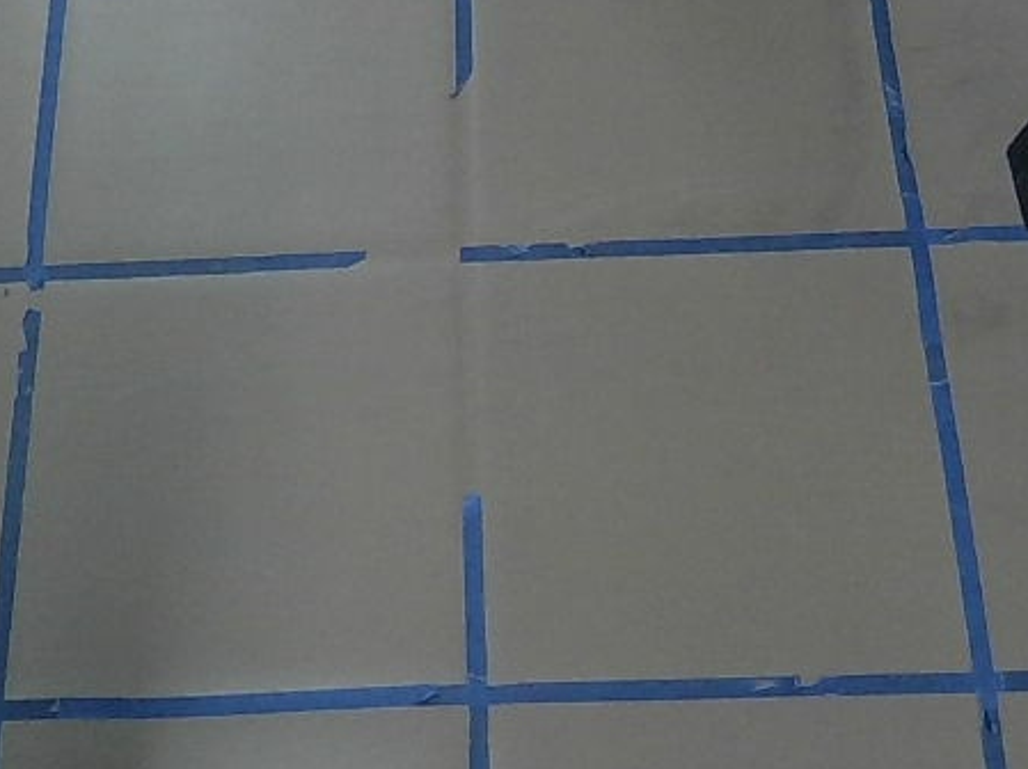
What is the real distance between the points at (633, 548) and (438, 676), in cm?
11.7
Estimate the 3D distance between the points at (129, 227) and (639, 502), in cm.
32.4
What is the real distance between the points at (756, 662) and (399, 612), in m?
0.178
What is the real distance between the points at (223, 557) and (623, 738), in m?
0.220
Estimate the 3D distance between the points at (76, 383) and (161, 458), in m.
0.068
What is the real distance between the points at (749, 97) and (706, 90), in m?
0.025
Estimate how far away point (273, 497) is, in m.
0.831
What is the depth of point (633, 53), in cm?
93.5
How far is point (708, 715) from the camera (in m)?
0.776
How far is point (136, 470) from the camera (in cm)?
84.0
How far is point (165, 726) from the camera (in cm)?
78.7
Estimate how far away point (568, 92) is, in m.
0.922
